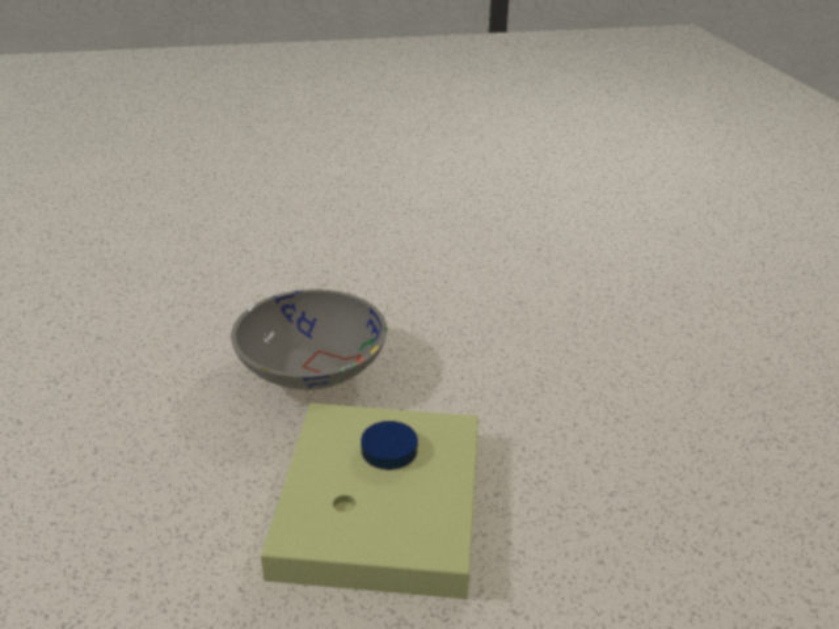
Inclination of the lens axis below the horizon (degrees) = 33
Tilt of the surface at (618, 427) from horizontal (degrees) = 0
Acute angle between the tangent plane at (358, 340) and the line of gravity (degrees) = 48
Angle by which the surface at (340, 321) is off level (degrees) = 46
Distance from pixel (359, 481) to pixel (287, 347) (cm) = 13
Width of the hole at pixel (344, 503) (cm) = 1
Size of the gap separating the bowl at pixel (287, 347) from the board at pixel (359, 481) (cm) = 1
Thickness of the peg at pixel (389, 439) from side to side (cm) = 3
